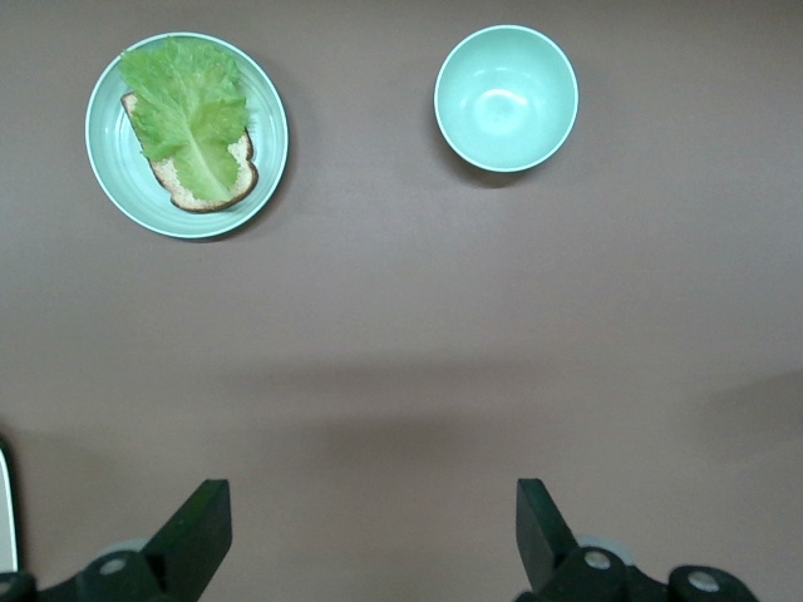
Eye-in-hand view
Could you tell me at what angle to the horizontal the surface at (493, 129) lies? 2 degrees
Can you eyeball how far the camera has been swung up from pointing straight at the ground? 5 degrees
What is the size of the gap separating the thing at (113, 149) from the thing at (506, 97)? 5.9 in
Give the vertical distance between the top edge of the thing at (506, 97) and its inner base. 1.6 in
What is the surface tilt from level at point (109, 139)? 26 degrees
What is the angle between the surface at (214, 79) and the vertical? 79 degrees
